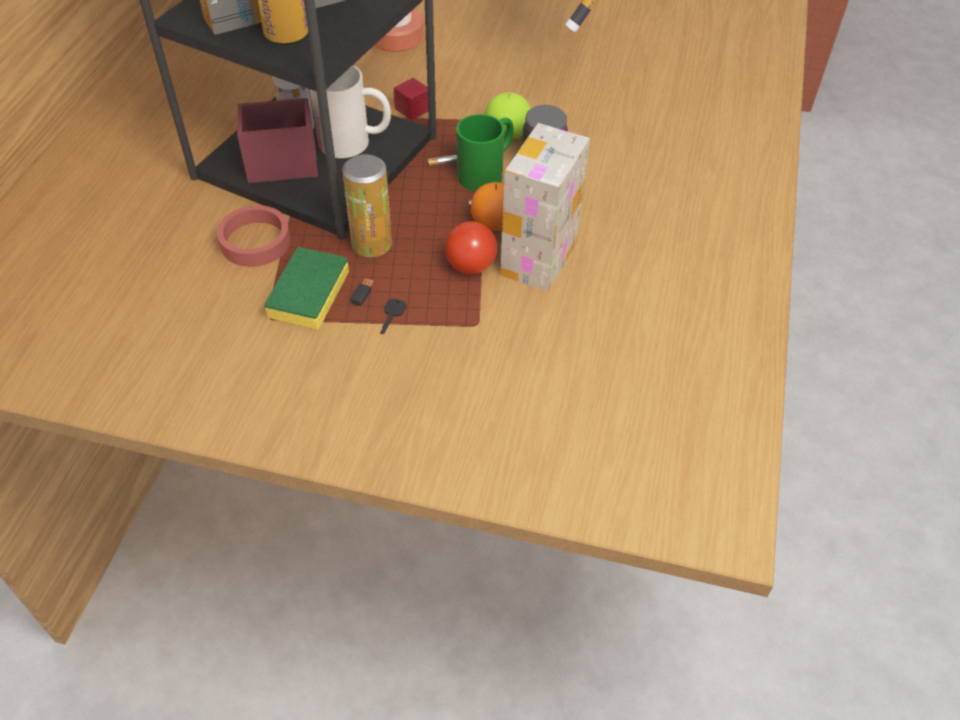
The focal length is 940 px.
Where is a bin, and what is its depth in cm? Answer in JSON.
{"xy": [277, 145], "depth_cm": 126.7}
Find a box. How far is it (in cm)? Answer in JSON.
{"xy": [542, 205], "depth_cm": 110.3}
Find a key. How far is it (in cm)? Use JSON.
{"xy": [392, 311], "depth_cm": 117.7}
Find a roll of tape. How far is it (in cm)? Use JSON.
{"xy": [257, 253], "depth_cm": 121.0}
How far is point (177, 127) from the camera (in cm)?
126.2
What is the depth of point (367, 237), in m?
1.206
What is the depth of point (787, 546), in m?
1.848
